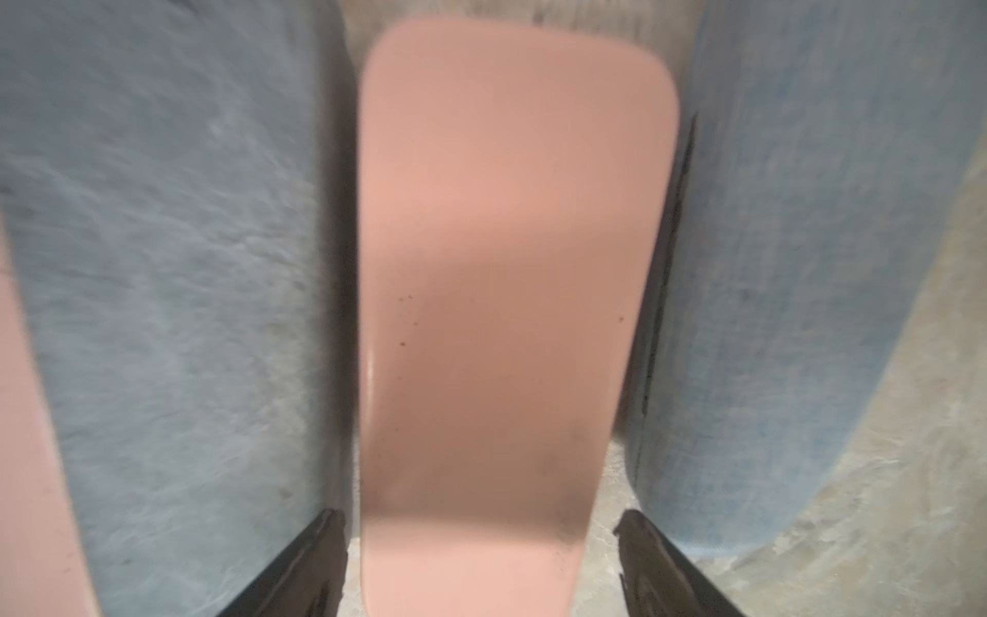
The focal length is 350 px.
Input: In the direction the gripper is pointing, how far off is the pink case near (513, 214)?
Output: 0.012 metres
Input: What translation, sideways and vertical only, points the jaws at the pink case near (513, 214)?
[A] right by 0.006 metres; up by 0.074 metres [B] right by 0.006 metres; down by 0.074 metres
Output: A
